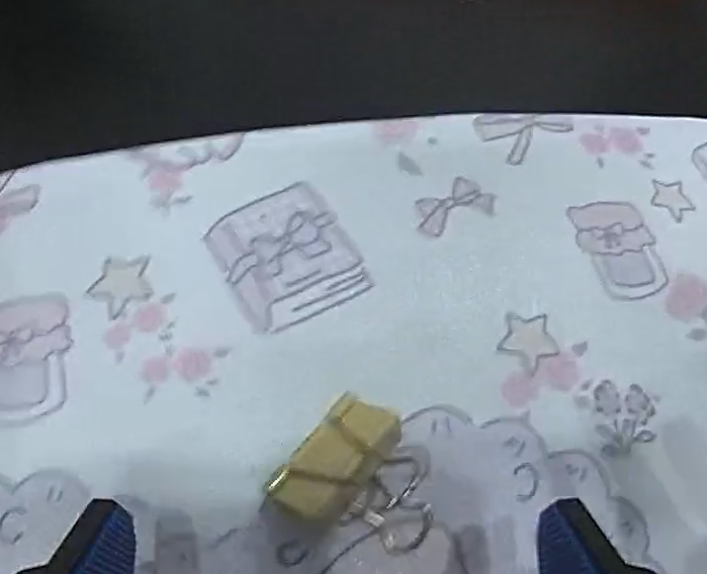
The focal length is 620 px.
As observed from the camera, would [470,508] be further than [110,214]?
No

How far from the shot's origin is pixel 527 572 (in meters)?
0.14

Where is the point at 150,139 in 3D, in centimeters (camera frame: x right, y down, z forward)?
(-6.5, -4.9, 19.0)

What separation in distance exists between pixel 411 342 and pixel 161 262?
73 millimetres

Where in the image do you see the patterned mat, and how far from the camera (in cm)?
(421, 299), 17.3 cm

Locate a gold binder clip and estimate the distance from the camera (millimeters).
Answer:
(335,458), 139 millimeters

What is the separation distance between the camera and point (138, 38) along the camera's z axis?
21.4cm

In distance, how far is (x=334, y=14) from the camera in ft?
0.76

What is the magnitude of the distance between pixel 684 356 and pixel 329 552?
124 mm

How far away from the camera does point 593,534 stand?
9.9cm

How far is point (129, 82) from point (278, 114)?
0.184ft

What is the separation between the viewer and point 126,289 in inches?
6.45

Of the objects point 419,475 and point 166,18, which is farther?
point 166,18

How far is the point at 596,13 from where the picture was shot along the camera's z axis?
26.2cm

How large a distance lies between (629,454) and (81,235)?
0.557 ft

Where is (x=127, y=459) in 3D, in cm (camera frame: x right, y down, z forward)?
(-5.6, 4.2, 14.2)

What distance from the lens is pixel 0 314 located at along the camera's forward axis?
0.15 m

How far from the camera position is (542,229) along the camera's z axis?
0.19 metres

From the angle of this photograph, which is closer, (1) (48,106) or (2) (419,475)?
(2) (419,475)
